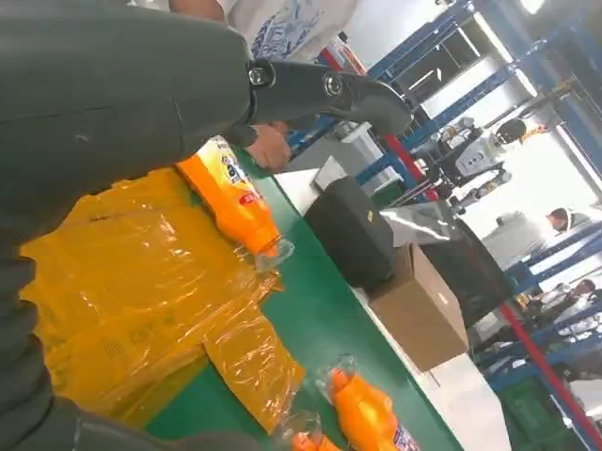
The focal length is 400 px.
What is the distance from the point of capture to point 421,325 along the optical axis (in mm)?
840

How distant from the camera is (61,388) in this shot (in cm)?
28.9

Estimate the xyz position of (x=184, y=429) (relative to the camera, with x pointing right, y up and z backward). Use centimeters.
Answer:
(-10.1, -17.8, -35.2)

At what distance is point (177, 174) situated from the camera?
1.874 feet

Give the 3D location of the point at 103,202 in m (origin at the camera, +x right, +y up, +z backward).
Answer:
(-0.204, 0.024, -0.426)

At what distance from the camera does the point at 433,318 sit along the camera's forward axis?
82.9cm

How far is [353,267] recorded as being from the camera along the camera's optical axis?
2.736 feet

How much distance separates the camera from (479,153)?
116.39 inches

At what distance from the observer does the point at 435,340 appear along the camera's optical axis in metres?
0.842

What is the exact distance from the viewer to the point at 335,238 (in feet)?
2.737

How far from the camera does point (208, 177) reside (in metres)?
0.527
